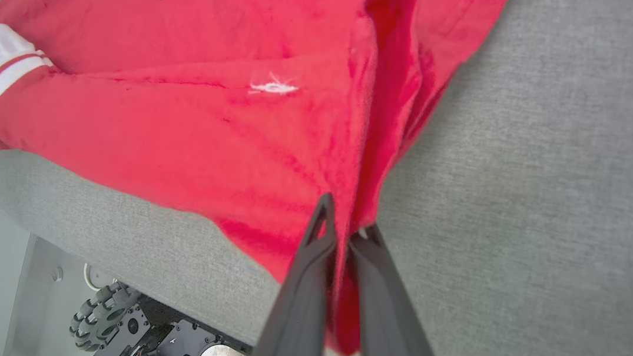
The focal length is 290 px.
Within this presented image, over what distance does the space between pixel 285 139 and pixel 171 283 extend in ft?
0.476

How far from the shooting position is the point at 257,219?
0.169m

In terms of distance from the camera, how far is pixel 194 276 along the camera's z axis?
0.680 feet

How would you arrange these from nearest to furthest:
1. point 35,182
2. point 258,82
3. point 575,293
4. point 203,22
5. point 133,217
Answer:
point 575,293, point 258,82, point 203,22, point 133,217, point 35,182

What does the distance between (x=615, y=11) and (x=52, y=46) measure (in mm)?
403

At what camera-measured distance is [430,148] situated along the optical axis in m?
0.140

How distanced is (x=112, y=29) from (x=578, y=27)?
30.9 cm

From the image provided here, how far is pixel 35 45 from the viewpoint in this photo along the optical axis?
278 mm

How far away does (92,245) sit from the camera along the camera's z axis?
0.256 m

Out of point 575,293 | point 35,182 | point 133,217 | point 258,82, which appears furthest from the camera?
point 35,182

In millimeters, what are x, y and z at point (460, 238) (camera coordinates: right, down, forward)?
(70, 29, 134)

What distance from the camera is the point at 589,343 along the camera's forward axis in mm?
112

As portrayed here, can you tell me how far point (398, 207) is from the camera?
145 millimetres

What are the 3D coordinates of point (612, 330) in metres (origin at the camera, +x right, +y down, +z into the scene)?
(0.129, 0.067, 0.109)

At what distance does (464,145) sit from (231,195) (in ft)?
0.427

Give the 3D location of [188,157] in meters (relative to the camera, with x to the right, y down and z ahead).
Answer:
(-0.080, -0.013, 0.188)

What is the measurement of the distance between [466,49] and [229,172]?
5.62 inches

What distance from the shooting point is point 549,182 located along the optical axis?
0.120 m

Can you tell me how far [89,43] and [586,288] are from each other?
371mm

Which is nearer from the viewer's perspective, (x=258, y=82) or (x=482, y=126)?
(x=482, y=126)

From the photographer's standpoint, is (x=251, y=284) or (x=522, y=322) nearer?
(x=522, y=322)

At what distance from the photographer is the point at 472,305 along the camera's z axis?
0.131 metres

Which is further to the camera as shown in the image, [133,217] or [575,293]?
[133,217]
